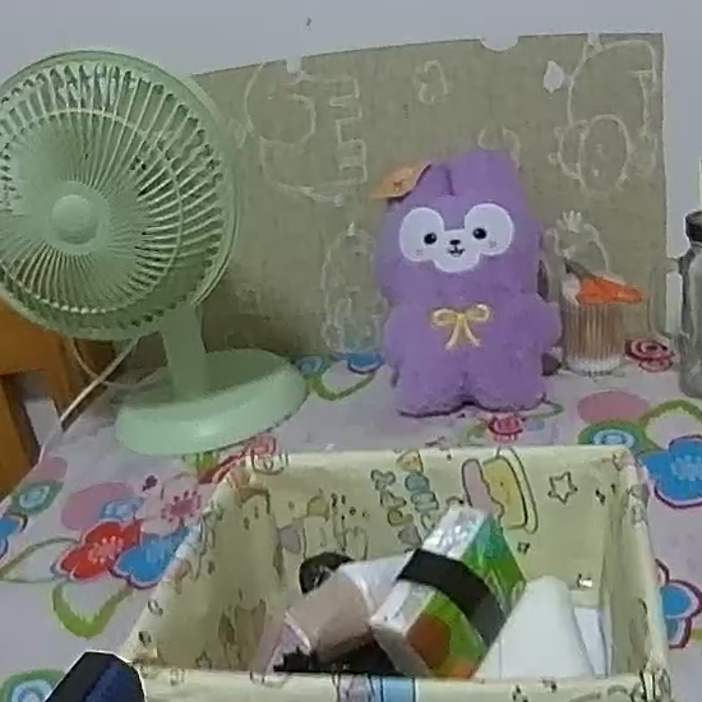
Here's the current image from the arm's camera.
1. Where should a robot be, left or right of the purple plush toy, to push it away from the side edge of the picture it's nearest?
right
2. If the camera panned left, would the purple plush toy's distance from the centre of the view grow?
yes
